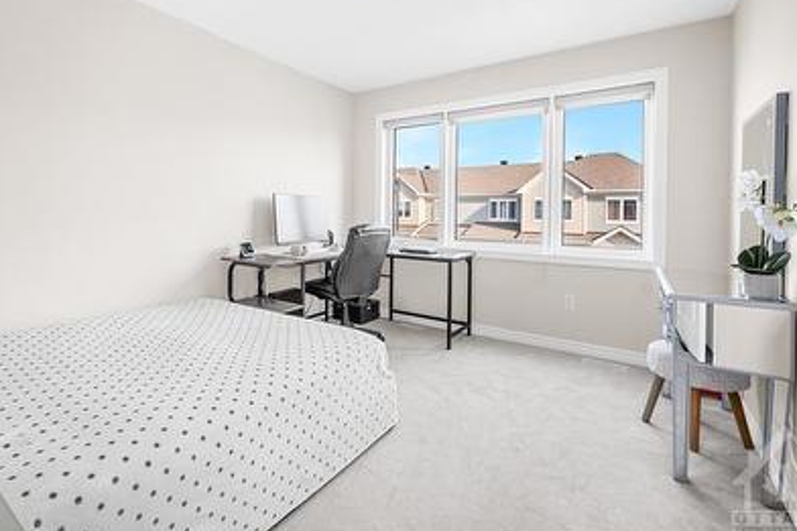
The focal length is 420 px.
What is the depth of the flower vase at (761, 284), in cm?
164.1
